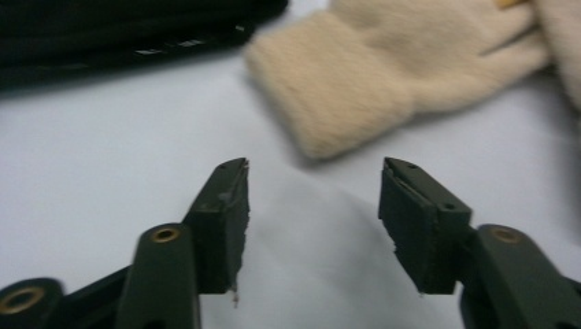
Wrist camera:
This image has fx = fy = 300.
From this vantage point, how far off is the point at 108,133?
About 14.5 centimeters.
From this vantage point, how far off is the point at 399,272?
About 11.0 centimeters.
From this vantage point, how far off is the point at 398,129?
About 14.0 centimeters.
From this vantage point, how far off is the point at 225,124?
About 14.5 centimeters.
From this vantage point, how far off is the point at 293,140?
About 13.9 centimeters.
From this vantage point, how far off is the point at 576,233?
About 11.6 centimeters.
